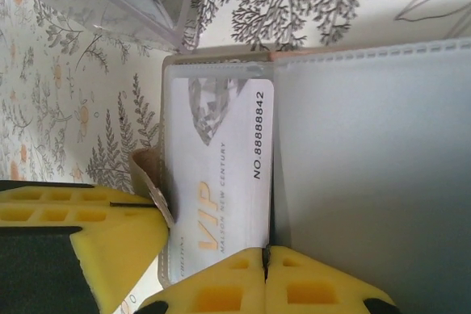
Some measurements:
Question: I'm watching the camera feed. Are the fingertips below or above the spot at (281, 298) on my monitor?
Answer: above

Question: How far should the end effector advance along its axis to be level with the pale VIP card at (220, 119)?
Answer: 0.028m

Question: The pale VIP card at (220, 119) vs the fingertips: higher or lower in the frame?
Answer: higher

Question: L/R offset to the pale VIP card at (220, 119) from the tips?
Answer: 0.014m left

